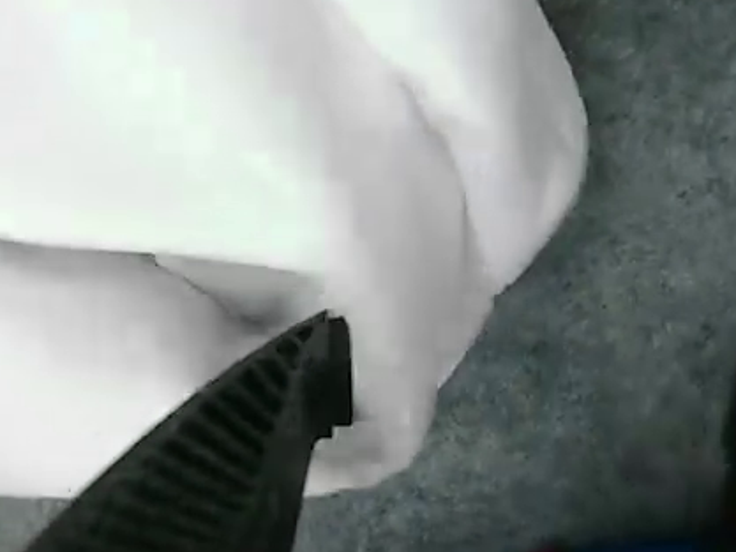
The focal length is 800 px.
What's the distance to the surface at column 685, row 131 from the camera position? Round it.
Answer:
6 in
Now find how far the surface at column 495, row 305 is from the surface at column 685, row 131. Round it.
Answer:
2 in
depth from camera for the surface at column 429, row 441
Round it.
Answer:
8 in
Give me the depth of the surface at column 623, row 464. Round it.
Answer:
8 in
